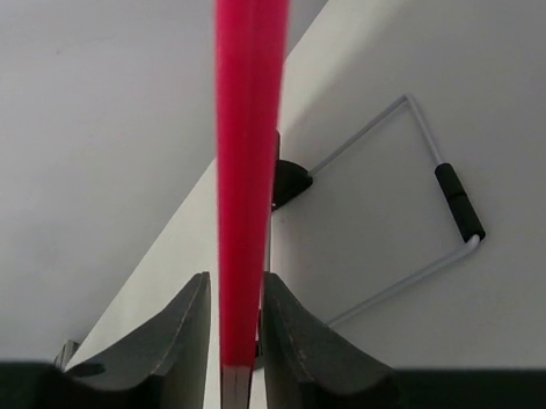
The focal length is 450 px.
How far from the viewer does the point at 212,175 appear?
1.959 feet

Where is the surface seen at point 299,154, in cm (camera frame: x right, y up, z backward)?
(2.4, 4.6, -43.1)

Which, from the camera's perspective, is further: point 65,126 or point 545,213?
point 65,126

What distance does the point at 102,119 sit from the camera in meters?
0.62

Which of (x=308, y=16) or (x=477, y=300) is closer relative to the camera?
(x=477, y=300)

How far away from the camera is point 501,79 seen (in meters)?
0.28

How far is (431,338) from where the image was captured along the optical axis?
0.731ft

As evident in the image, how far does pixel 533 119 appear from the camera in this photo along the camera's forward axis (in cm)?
24.5

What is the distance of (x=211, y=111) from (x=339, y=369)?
0.62m

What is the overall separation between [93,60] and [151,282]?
11.87 inches

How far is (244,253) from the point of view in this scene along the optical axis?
7.6 cm

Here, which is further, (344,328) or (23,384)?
(344,328)

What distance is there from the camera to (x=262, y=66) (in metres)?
0.06

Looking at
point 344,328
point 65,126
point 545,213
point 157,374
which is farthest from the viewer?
point 65,126

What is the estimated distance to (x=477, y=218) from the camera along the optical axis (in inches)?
9.29

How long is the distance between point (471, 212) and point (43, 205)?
23.47 inches

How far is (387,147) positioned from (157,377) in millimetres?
290

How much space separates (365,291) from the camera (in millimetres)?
272

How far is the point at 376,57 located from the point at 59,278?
0.57m

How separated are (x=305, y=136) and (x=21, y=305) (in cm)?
55.3

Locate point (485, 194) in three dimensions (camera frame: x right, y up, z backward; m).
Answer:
(0.110, 0.005, -0.244)

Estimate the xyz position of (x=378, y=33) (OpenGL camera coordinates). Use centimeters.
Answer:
(9.7, 15.8, -43.4)

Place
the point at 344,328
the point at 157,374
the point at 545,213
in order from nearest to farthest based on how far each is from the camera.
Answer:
the point at 157,374
the point at 545,213
the point at 344,328
